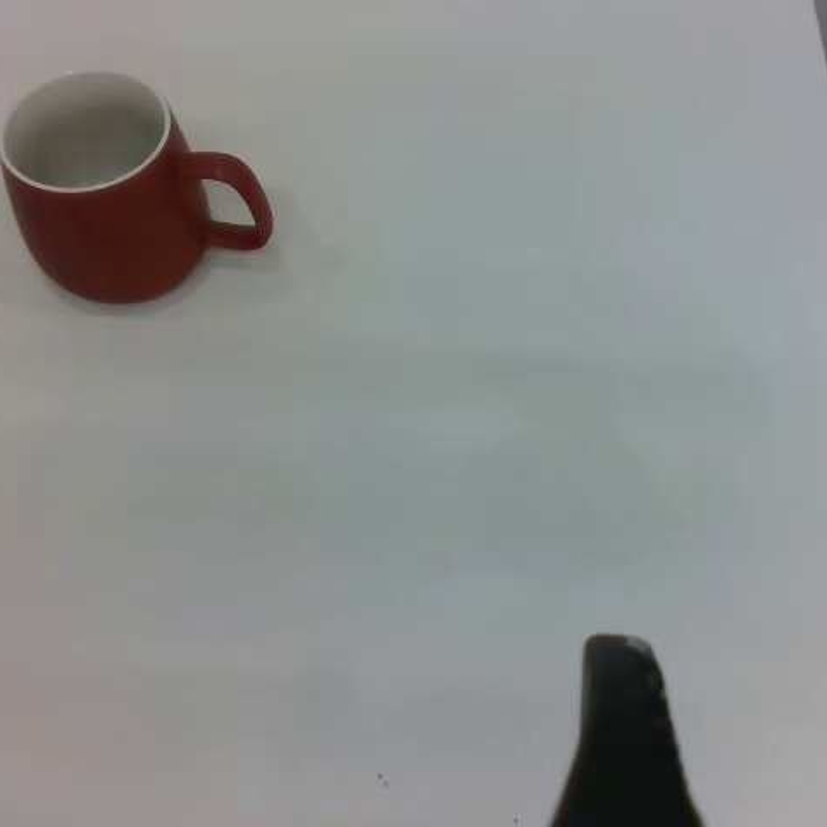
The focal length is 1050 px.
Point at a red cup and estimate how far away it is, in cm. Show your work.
Position in the image: (97, 190)
Opposite edges: (75, 72), (177, 285)
Size in the image = √((177 - 75)² + (285 - 72)²) = 236 px
Actual size ≈ 11.6 cm
Distance = focal length · actual size / size in the image = 1050 · 11.6 / 236 = 51.6 cm
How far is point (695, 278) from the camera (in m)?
0.573
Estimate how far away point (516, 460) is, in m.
0.517
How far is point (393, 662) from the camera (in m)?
0.468
